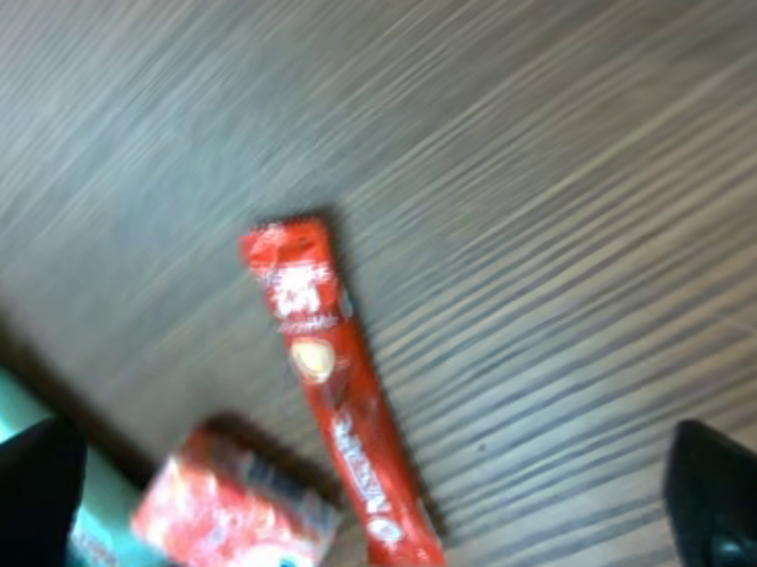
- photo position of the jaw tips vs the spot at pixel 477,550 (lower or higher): higher
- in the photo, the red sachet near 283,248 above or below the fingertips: above
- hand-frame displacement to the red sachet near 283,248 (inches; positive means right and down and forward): -1.3, 1.4, 5.2
